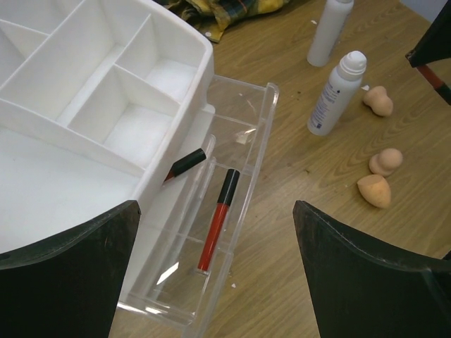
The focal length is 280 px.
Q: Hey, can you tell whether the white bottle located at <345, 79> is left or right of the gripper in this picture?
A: right
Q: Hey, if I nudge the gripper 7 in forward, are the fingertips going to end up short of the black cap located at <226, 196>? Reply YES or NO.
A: NO
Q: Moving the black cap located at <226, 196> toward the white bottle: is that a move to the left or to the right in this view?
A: right
